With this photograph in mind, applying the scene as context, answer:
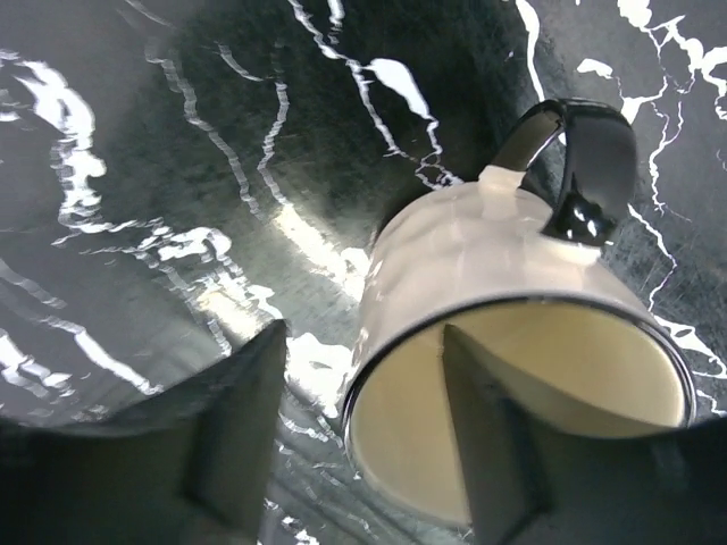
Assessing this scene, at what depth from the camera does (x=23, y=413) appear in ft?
0.837

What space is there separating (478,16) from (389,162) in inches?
2.18

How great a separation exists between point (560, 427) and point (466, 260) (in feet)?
0.166

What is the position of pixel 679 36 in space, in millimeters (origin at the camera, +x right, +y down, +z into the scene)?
(99, -77, 140)

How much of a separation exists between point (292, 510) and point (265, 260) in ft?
0.611

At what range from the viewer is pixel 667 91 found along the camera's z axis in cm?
14.9

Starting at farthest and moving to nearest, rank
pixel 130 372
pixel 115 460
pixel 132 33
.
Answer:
pixel 130 372
pixel 132 33
pixel 115 460

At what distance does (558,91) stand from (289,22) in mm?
93

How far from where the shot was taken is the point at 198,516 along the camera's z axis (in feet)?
0.236

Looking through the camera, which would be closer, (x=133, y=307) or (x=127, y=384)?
(x=133, y=307)

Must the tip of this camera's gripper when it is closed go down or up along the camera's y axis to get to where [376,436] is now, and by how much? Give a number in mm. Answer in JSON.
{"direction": "down", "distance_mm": 26}

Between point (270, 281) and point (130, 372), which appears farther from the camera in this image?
point (130, 372)

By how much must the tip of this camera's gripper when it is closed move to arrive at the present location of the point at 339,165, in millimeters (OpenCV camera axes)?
(-9, -62, 19)

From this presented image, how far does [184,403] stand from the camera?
8.2cm

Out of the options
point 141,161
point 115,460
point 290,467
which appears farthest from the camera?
point 290,467

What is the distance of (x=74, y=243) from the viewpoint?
0.635 ft

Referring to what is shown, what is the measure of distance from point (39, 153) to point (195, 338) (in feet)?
0.331

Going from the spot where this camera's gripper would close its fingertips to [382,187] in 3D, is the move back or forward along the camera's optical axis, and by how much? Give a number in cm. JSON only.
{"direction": "forward", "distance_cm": 2.3}

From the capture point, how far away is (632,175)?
9.1 centimetres

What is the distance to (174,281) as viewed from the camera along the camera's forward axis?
200 millimetres

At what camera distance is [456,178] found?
0.168 meters

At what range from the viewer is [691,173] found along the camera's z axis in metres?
0.162

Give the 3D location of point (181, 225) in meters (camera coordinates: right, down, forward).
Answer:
(-0.078, -0.022, 0.186)

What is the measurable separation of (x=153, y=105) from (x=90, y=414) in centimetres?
18.7

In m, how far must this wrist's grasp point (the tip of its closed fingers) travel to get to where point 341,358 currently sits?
0.072

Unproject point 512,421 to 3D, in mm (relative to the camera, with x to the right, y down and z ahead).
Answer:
(25, 25, 77)

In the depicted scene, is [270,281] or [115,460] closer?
[115,460]
